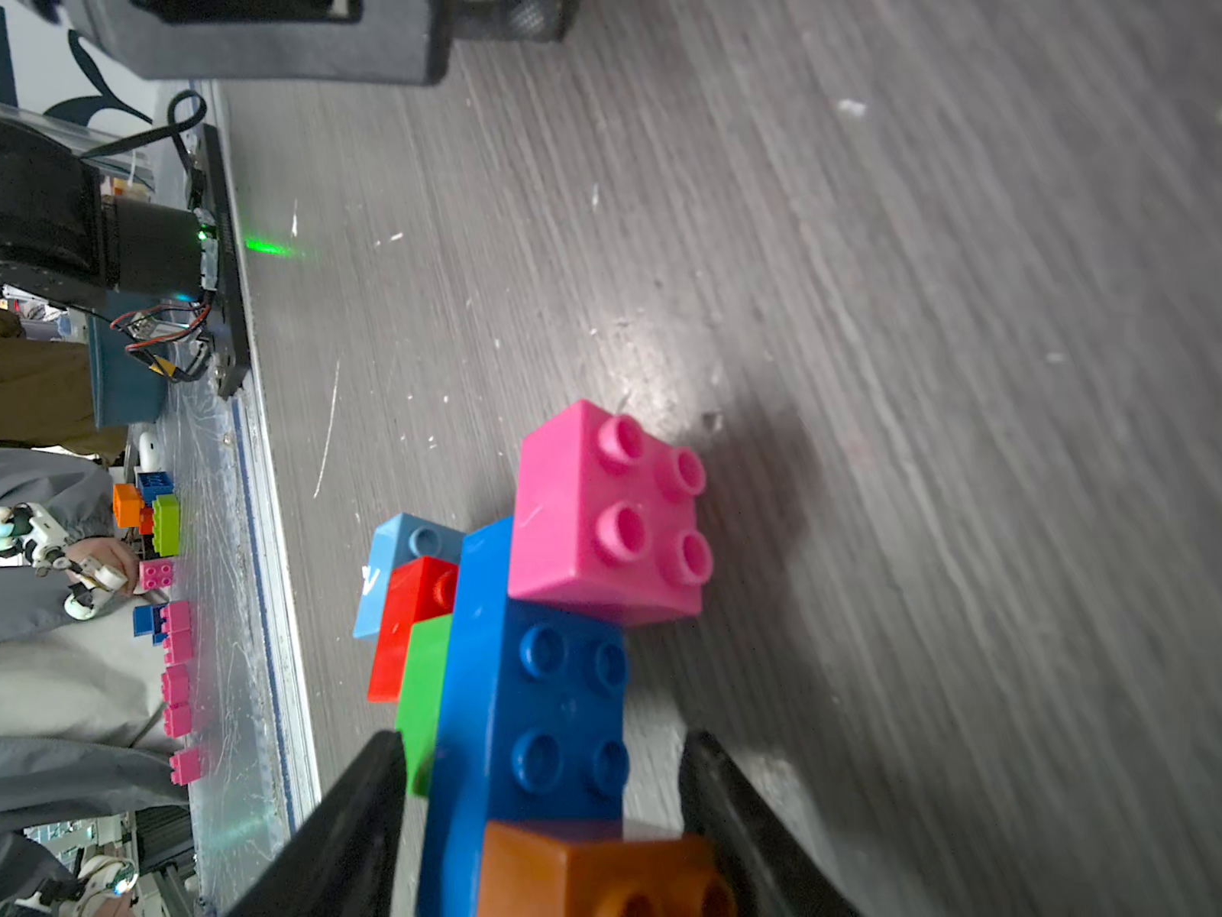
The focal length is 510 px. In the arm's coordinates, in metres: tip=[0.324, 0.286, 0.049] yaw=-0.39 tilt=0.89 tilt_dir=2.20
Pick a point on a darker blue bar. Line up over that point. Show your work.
Darker blue bar: pixel (528, 714)
Where the gripper would land: (562, 753)
Offset right in the picture ≈ 0.003 m
Offset up in the picture ≈ 0.012 m
Picture right, in the arm's axes = (cos(yaw), sin(yaw)) = (cos(-0.39), sin(-0.39)) = (0.925, -0.380)
Picture up, in the arm's axes = (-sin(yaw), cos(yaw)) = (0.380, 0.925)
Move = offset right · picture right + offset up · picture up = 0.003 · (0.925, -0.380) + 0.012 · (0.380, 0.925) = (0.007, 0.010) m
Goal = tip + move = (0.324, 0.286) + (0.007, 0.010) = (0.331, 0.296) m
Distance to move = √(0.007² + 0.010²) = 0.012 m
Lined up already (within 0.02 m)? 0.012 < 0.02, so yes
